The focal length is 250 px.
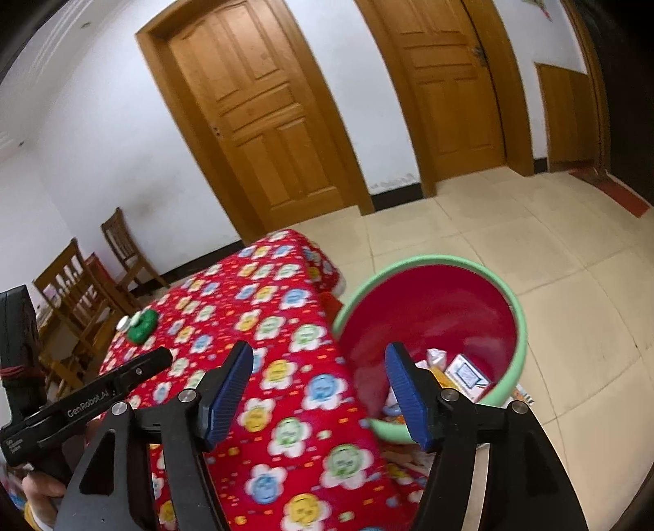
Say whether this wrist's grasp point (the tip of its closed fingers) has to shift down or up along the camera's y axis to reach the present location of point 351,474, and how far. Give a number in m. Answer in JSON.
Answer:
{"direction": "down", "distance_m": 0.107}

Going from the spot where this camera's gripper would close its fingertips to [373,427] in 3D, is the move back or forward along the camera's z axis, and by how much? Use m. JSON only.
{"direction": "forward", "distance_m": 0.062}

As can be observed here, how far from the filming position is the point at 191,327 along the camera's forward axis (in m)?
0.381

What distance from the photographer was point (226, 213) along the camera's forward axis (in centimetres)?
168.0

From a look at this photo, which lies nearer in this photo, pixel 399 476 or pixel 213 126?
pixel 399 476

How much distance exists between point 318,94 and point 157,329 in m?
1.400

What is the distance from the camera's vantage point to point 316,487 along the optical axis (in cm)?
14.3

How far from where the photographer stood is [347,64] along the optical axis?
1.018 m

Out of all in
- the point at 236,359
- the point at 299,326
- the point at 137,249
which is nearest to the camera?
the point at 236,359

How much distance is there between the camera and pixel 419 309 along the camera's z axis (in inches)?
14.67

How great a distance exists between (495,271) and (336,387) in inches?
39.16

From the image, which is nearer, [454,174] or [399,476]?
[399,476]

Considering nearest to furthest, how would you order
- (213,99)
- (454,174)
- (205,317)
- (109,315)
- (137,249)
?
(205,317) → (109,315) → (213,99) → (454,174) → (137,249)

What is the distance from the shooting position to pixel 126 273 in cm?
178.7

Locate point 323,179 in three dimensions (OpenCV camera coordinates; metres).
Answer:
(0.019, -0.709, 1.698)

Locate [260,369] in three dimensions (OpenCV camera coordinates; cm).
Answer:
(-6.6, 9.9, 26.2)

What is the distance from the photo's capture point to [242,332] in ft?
1.048

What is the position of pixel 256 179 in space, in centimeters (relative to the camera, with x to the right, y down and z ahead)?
(-47.1, -73.4, 172.3)

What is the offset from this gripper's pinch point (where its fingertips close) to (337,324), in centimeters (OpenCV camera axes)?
(2.0, 2.3, 20.4)

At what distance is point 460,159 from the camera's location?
1.517 m

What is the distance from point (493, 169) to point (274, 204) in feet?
5.859

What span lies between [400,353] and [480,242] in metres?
1.216

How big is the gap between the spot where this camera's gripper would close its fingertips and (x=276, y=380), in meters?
0.137

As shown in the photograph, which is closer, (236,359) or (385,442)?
(236,359)

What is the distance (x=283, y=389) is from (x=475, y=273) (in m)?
0.266

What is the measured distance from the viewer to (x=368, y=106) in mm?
1182

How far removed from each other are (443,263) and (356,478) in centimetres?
27.8
